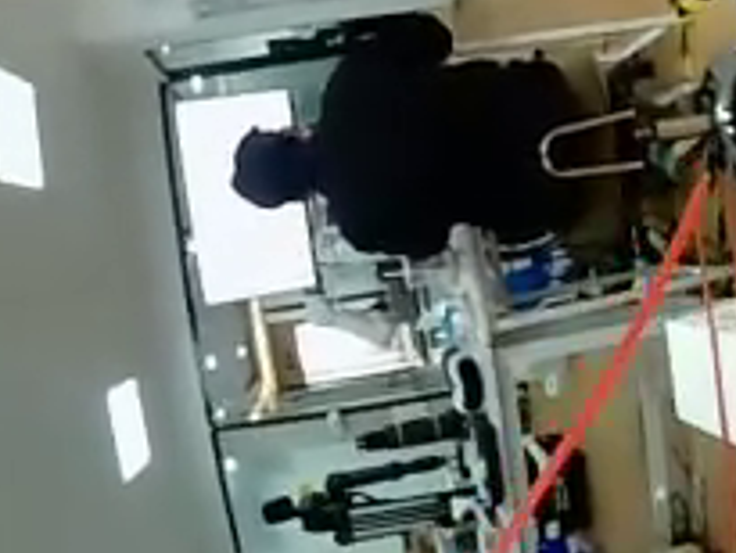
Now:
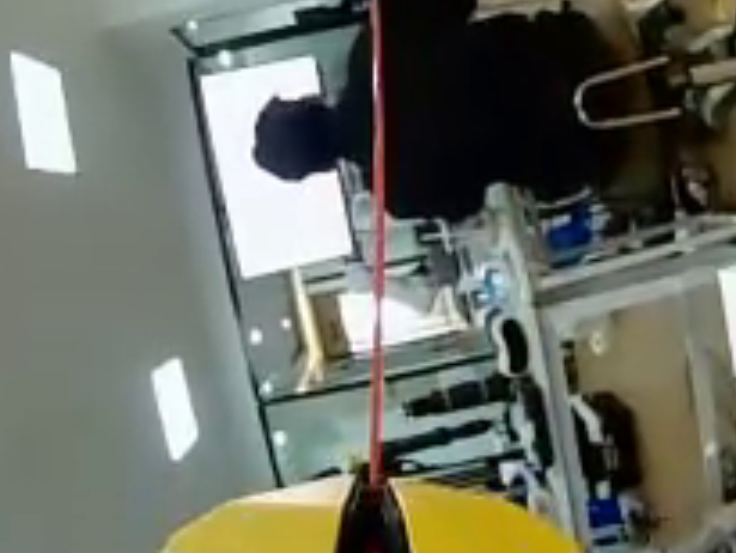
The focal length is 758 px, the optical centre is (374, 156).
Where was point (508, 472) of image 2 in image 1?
[458, 508]
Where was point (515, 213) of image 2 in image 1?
[476, 255]
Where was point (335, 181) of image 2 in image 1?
[301, 212]
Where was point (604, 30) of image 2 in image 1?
[574, 81]
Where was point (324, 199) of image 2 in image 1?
[288, 229]
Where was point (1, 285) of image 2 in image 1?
out of view
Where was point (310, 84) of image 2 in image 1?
[283, 116]
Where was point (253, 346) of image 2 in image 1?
[208, 372]
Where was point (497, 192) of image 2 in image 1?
[460, 233]
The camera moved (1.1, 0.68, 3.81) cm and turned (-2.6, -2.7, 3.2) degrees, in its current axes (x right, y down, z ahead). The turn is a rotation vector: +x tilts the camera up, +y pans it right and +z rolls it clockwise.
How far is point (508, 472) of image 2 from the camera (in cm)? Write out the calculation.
Match in image 1: (458, 508)
Lens distortion: too large to triangulate
Depth by eye ≈ 209.6 cm
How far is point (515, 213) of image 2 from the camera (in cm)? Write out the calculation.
Match in image 1: (476, 255)
Lens distortion: small
Corrected for the turn = (476, 255) rotated by (2.6, 2.7, -3.2) degrees = (516, 214)
Shift in x = 516 − 515 = 1 px, too small to triangulate
Depth by eye ≈ 183.6 cm
